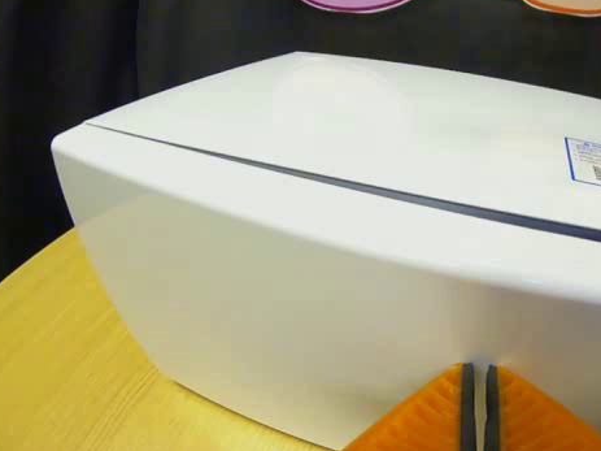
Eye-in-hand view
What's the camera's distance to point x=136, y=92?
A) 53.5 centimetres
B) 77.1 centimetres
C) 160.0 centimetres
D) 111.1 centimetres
B

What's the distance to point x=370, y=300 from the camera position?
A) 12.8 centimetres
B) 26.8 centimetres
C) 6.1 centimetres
A

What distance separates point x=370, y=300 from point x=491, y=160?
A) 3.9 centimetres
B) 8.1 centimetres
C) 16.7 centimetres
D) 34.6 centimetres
B

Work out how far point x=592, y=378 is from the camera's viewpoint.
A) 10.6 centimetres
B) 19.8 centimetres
A

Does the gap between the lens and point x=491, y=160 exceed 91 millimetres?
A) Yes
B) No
A

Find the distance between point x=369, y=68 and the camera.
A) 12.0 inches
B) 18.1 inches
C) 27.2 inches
A

